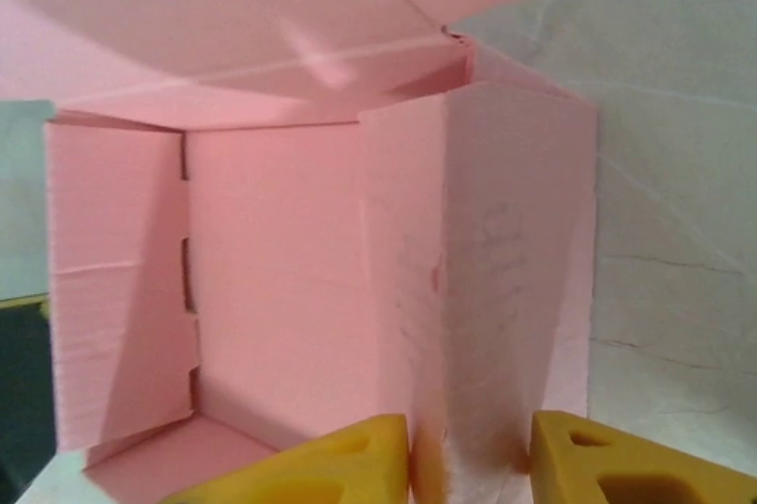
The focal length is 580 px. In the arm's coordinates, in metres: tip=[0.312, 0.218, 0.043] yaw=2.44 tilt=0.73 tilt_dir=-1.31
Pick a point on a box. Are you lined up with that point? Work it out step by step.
Box: at (493, 287)
Spot straight below the gripper: (467, 445)
Gap right in the image ~ 0.007 m
Gap up in the image ~ 0.027 m
Image right, in the arm's axes = (cos(yaw), sin(yaw)) = (cos(2.44), sin(2.44)) = (-0.764, 0.645)
Image up, in the arm's axes = (-sin(yaw), cos(yaw)) = (-0.645, -0.764)
Move = gap right * image right + gap up * image up = 0.007 * (-0.764, 0.645) + 0.027 * (-0.645, -0.764) = (-0.023, -0.016) m
Target = tip + move = (0.312, 0.218) + (-0.023, -0.016) = (0.289, 0.202) m
Distance to move = sqrt((-0.023)**2 + (-0.016)**2) = 0.028 m
Lined up (within 0.02 m)? 0.028 >= 0.02, so no
